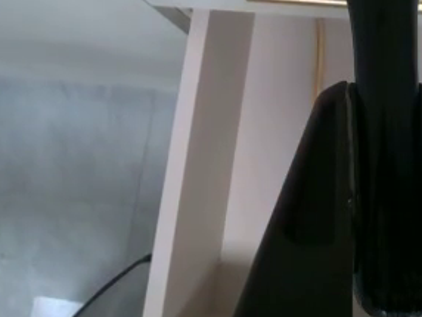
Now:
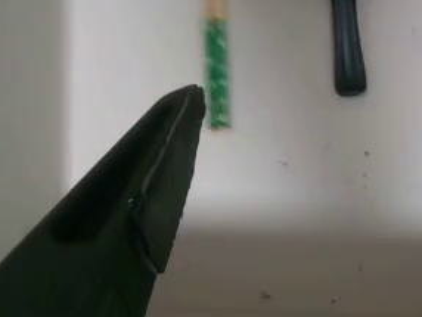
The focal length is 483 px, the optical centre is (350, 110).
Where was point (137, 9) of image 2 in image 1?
[269, 136]
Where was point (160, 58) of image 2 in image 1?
[279, 164]
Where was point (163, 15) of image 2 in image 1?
[283, 140]
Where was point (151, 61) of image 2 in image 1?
[274, 165]
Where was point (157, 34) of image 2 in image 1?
[278, 150]
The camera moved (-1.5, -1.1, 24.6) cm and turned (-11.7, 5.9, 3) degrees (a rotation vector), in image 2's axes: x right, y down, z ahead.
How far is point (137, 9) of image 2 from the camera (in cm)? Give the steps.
In image 1: (269, 136)
Lens distortion: small
Corrected for the turn = (269, 136) rotated by (11.7, -5.9, -3) degrees = (215, 42)
Shift in x = 215 - 137 = 78 px
Pixels from centre = 215 - 350 = -135 px
Depth = (focal length × move right - pixels from centre × move ahead) / shift = (483 × (-1.5) - (-135) × 24.6) / 78 = (-724.5 - (-3321)) / 78 = 2596.5 / 78 = 33.3 cm
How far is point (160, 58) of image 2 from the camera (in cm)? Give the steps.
In image 1: (279, 164)
Lens distortion: small
Corrected for the turn = (279, 164) rotated by (11.7, -5.9, -3) degrees = (228, 70)
Shift in x = 228 - 160 = 68 px
Pixels from centre = 228 - 350 = -122 px
Depth = (focal length × move right - pixels from centre × move ahead) / shift = (483 × (-1.5) - (-122) × 24.6) / 68 = (-724.5 - (-3001.2)) / 68 = 2276.7 / 68 = 33.5 cm
